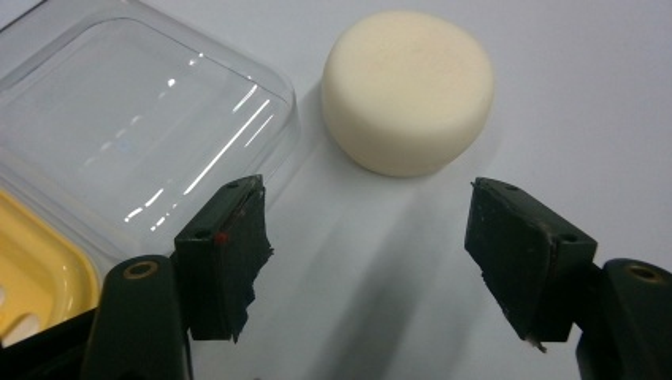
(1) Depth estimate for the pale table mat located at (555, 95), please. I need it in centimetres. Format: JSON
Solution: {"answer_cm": 16.6}
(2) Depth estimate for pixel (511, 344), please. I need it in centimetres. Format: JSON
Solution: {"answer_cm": 12.2}
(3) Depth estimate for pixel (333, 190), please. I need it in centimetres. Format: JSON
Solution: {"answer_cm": 14.5}
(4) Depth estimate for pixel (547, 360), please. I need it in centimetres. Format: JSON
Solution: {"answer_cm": 12.0}
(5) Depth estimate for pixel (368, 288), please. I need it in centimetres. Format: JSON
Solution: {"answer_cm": 13.0}
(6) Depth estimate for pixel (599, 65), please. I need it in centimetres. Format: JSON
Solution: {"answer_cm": 17.4}
